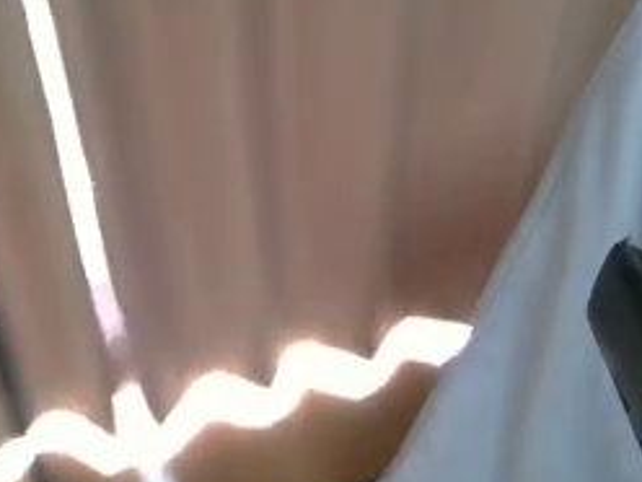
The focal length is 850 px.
<question>distance from camera to the spot at pixel 130,226? (Unit: inches)</question>
<answer>about 41.4 inches</answer>
<question>distance from camera to the spot at pixel 301,434? (Unit: inches)</question>
<answer>about 51.3 inches</answer>
<question>distance from camera to the spot at pixel 187,146? (Unit: inches)</question>
<answer>about 40.2 inches</answer>
<question>distance from camera to the spot at pixel 306,208? (Unit: inches)</question>
<answer>about 45.1 inches</answer>
<question>distance from camera to the spot at pixel 371,423? (Unit: inches)</question>
<answer>about 52.2 inches</answer>
